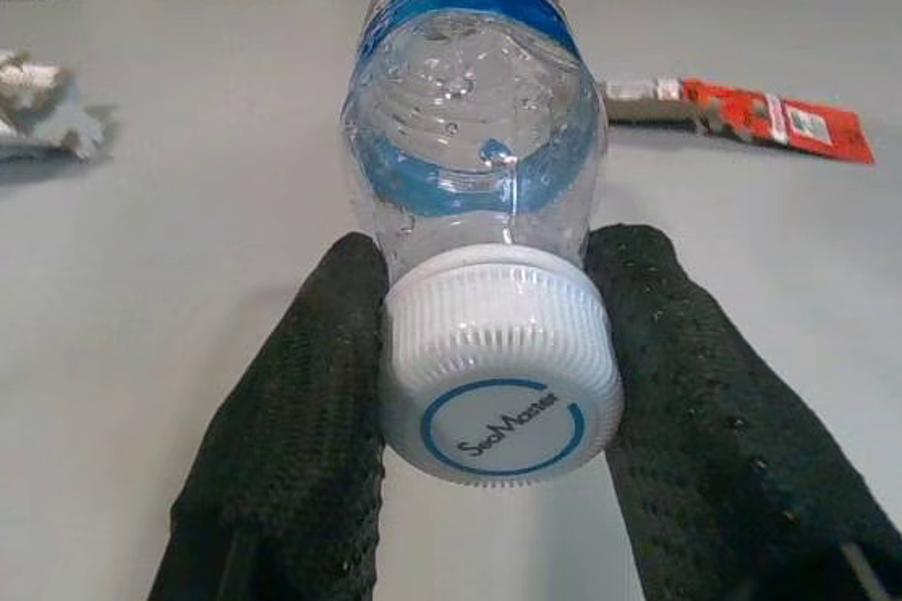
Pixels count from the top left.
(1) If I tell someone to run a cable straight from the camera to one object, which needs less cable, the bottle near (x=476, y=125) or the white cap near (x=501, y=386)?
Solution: the white cap
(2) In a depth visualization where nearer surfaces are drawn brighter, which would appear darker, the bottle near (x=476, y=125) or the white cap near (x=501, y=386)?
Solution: the bottle
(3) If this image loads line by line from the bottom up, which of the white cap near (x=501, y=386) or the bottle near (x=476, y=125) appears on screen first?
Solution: the white cap
